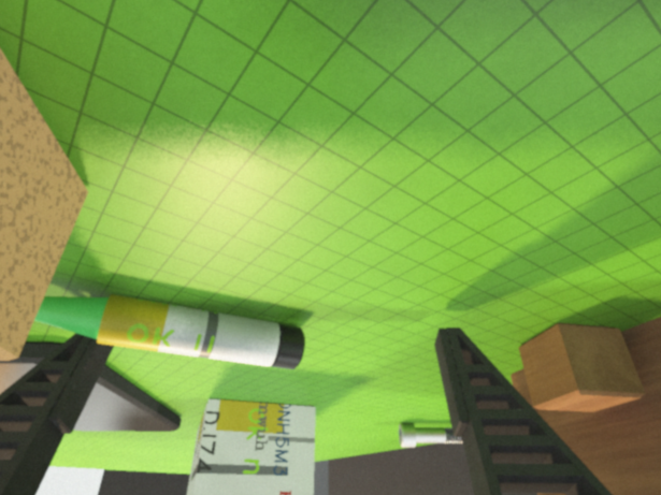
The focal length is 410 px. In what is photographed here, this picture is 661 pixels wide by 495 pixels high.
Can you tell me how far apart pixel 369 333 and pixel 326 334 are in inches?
0.60

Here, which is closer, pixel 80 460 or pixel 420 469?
pixel 80 460

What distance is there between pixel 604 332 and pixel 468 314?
48 millimetres

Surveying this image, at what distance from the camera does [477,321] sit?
137mm

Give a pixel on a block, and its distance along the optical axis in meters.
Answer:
(579, 368), 0.128 meters

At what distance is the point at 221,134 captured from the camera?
2.77 inches

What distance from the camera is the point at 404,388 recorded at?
0.210 m

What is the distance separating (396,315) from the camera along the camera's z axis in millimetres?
133

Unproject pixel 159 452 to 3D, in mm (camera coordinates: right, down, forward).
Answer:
(-175, 211, 427)

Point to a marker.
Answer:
[175,330]

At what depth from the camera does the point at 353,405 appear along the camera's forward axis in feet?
0.796

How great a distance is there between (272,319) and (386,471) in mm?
659

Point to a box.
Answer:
(254,454)

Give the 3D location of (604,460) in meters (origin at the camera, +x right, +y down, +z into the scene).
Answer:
(0.094, 0.073, 0.141)

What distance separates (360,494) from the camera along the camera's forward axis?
2.345ft

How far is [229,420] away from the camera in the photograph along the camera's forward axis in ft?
0.737

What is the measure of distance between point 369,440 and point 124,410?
21.4cm

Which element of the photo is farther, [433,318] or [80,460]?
[80,460]

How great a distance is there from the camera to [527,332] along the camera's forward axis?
145 millimetres

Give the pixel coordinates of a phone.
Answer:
(105, 401)

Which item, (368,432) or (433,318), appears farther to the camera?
(368,432)

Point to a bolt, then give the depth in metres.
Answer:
(425, 435), 0.278 metres
